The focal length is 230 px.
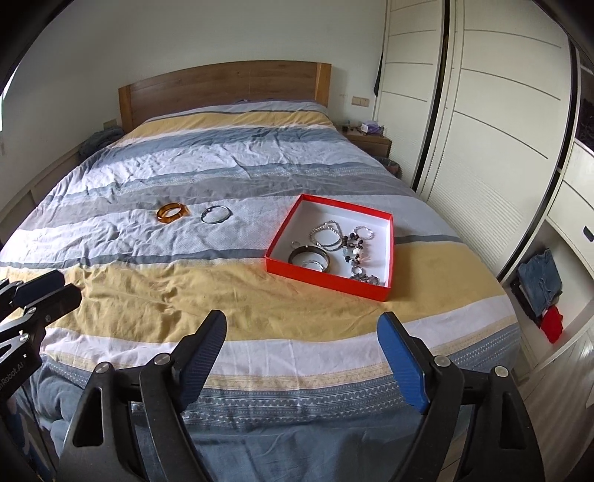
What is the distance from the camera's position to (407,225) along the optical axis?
50.8 centimetres

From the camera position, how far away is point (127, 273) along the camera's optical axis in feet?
1.12

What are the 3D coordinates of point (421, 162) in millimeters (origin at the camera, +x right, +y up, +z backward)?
(855, 646, -1397)

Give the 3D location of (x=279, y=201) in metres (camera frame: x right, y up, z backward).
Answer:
(-0.055, 0.124, -0.542)

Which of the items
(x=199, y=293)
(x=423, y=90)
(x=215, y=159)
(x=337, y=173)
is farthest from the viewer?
(x=423, y=90)

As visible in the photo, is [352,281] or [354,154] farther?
[354,154]

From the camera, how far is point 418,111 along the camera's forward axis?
1251mm

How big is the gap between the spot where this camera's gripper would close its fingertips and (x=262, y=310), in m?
0.21

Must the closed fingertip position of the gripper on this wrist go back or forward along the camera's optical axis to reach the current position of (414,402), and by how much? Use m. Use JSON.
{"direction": "back", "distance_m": 0.068}

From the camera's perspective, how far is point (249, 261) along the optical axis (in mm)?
395

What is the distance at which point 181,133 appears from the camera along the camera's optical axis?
1134mm

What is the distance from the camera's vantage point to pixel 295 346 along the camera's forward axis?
27.9 cm

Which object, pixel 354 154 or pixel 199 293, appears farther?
pixel 354 154

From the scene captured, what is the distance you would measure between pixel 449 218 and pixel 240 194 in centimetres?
124.5

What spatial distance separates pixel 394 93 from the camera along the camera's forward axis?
1.47 metres

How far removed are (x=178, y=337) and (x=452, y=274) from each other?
502 millimetres

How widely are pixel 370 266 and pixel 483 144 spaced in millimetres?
1093

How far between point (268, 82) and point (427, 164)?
1382 mm

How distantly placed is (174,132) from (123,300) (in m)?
1.32

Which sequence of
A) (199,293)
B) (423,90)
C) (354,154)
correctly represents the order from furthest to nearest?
(423,90)
(354,154)
(199,293)

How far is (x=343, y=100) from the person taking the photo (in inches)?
68.20

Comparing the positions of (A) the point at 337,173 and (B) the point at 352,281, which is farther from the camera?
(A) the point at 337,173

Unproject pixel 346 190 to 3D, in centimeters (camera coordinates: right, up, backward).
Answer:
(12.5, 17.3, -61.5)

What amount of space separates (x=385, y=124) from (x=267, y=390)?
2115 millimetres

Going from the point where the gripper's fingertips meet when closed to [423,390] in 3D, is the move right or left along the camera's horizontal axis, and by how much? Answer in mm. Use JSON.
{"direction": "right", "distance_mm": 40}

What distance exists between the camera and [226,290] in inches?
13.51

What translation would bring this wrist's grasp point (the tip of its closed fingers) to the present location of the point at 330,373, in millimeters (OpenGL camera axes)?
(33, -113, -123)
